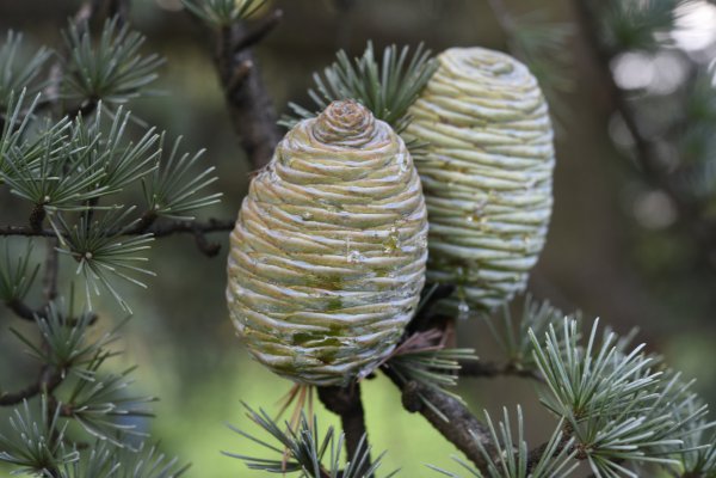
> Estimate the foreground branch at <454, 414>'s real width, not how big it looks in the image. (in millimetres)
11 millimetres
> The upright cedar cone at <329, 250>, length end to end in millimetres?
81 millimetres
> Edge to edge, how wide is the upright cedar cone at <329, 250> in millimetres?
55 millimetres
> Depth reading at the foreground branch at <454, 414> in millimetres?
389 millimetres
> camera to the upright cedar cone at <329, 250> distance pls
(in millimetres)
347 millimetres
